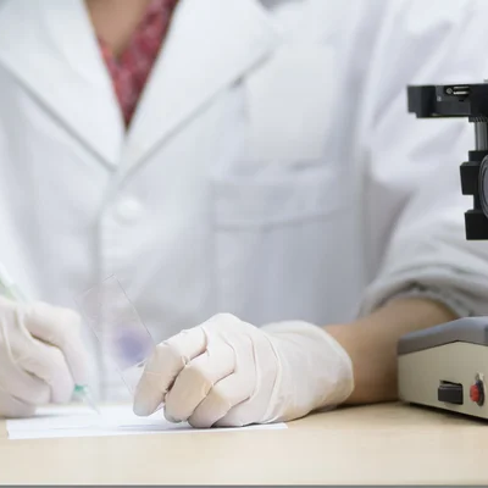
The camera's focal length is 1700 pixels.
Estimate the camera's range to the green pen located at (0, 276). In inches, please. 39.6 in
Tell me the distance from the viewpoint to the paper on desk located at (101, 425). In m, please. 0.929 m
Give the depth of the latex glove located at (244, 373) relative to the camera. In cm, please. 90.1 cm
